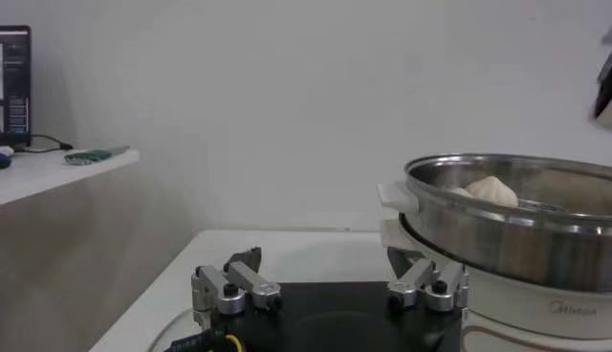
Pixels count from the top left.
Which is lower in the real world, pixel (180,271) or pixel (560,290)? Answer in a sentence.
Pixel (180,271) is lower.
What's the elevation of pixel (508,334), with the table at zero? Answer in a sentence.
It's 8.8 cm up.
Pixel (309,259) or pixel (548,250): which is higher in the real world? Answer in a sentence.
Pixel (548,250) is higher.
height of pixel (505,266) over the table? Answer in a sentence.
Its height is 16.4 cm.
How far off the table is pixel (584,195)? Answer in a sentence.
Its height is 18.1 cm.
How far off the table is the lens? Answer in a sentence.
The camera is at 32.8 cm.
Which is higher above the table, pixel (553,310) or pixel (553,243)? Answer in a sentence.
Pixel (553,243) is higher.
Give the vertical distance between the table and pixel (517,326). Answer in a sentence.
It's 9.7 cm up.
